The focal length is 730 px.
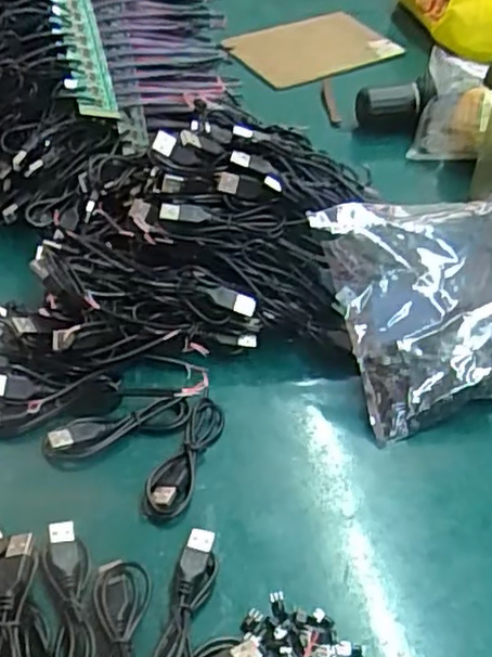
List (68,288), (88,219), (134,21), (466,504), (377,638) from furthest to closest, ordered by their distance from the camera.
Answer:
(134,21) > (88,219) > (68,288) > (466,504) > (377,638)

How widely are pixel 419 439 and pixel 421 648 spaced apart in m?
0.14

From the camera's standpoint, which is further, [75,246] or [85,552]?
[75,246]

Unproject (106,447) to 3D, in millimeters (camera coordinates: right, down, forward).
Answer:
(-83, 71, 432)

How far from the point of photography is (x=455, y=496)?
42.1 centimetres

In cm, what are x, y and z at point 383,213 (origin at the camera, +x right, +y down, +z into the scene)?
(8.8, -7.3, 46.9)

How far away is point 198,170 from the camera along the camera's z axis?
1.604ft

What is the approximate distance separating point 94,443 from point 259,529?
0.11 meters

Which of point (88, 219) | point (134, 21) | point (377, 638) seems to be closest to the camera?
point (377, 638)

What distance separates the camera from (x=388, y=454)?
44.2 cm

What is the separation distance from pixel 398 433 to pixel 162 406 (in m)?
0.15

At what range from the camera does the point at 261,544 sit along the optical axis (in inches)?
15.44

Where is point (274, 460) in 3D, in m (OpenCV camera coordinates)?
(0.017, 0.079, 0.433)

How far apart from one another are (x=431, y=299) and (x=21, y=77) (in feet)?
1.14

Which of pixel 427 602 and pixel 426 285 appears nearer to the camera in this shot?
pixel 427 602

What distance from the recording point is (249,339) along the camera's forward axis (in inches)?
19.14

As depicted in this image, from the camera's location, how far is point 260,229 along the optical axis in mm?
487

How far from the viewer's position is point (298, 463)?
0.43 meters

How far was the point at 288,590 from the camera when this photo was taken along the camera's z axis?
372 millimetres

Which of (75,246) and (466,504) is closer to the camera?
(466,504)

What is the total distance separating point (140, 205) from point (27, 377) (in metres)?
0.14

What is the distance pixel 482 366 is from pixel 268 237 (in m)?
0.16

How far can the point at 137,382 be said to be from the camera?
0.47m
